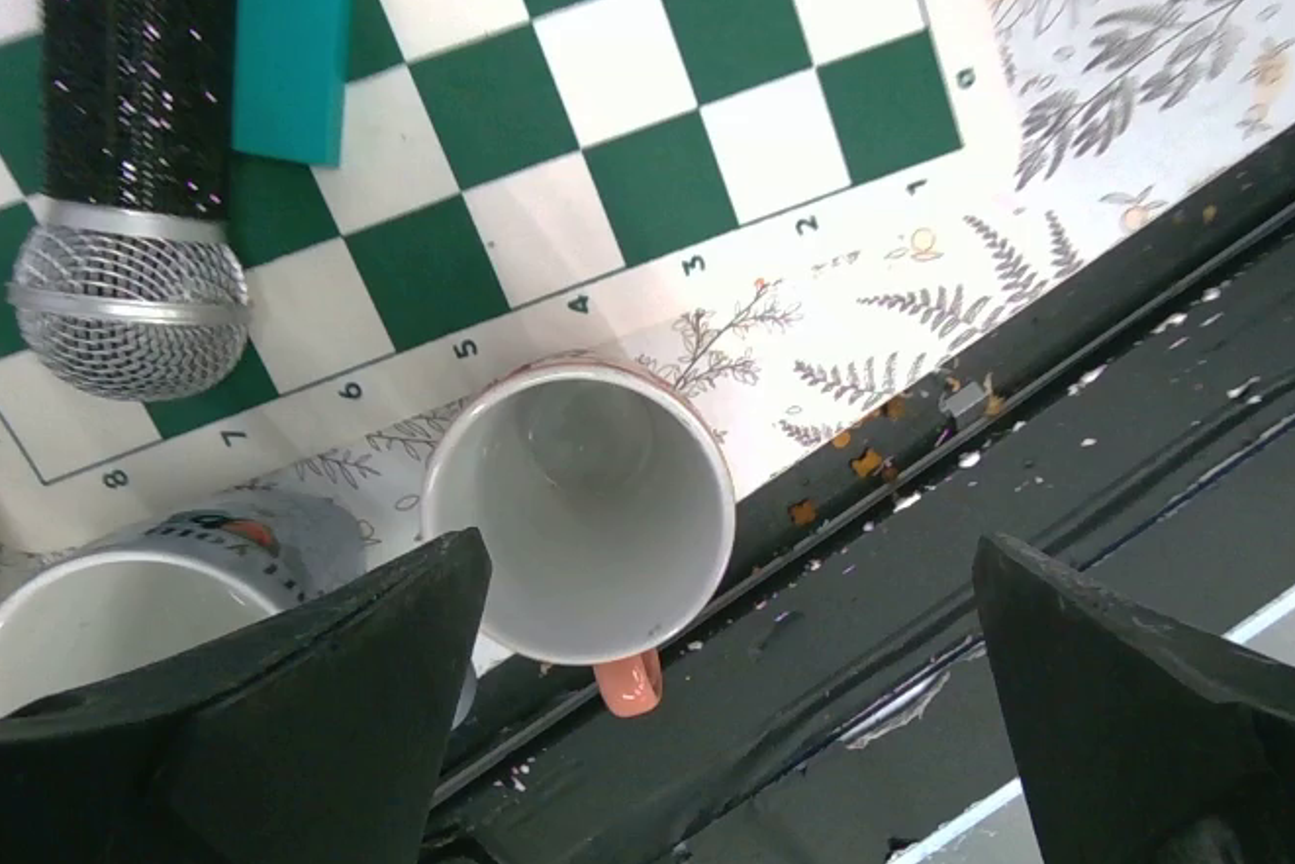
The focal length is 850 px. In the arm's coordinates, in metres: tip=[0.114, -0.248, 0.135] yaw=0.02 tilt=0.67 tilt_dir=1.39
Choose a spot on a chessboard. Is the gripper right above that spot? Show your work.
Chessboard: pixel (643, 132)
Where the gripper would land: (698, 490)
Gap right in the image ≈ -0.006 m
Gap up in the image ≈ 0.088 m
Image right, in the arm's axes = (cos(yaw), sin(yaw)) = (cos(0.02), sin(0.02)) = (1.000, 0.020)
Image up, in the arm's axes = (-sin(yaw), cos(yaw)) = (-0.020, 1.000)
Move = gap right × image right + gap up × image up = -0.006 × (1.000, 0.020) + 0.088 × (-0.020, 1.000) = (-0.008, 0.088) m
Target = tip + move = (0.114, -0.248) + (-0.008, 0.088) = (0.106, -0.160) m
Length of the move = √((-0.008)² + 0.088²) = 0.088 m
Lined up (within 0.02 m)? 0.088 ≥ 0.02, so no
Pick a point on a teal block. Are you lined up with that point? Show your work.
Teal block: pixel (314, 16)
Where the gripper would land: (698, 490)
Gap right in the image ≈ -0.092 m
Gap up in the image ≈ 0.114 m
Image right, in the arm's axes = (cos(yaw), sin(yaw)) = (cos(0.02), sin(0.02)) = (1.000, 0.020)
Image up, in the arm's axes = (-sin(yaw), cos(yaw)) = (-0.020, 1.000)
Move = gap right × image right + gap up × image up = -0.092 × (1.000, 0.020) + 0.114 × (-0.020, 1.000) = (-0.094, 0.112) m
Target = tip + move = (0.114, -0.248) + (-0.094, 0.112) = (0.020, -0.136) m
Length of the move = √((-0.094)² + 0.112²) = 0.146 m
Lined up (within 0.02 m)? 0.146 ≥ 0.02, so no
